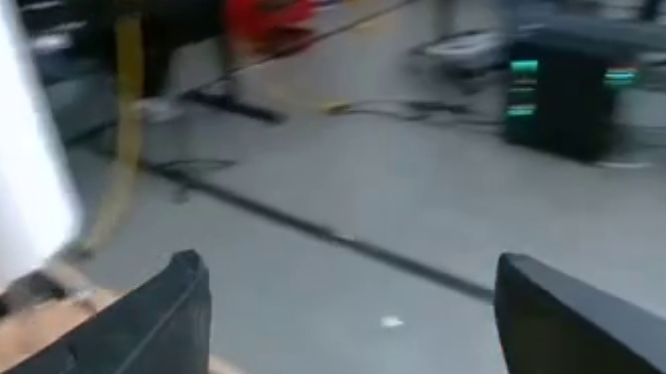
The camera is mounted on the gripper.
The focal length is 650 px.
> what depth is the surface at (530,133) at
Approx. 2.97 m
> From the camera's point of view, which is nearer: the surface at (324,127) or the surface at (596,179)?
The surface at (596,179)
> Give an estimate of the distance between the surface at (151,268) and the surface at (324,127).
Approx. 1.30 m
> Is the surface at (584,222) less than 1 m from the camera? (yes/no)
No
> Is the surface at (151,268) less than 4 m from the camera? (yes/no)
Yes
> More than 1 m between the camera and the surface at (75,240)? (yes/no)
Yes
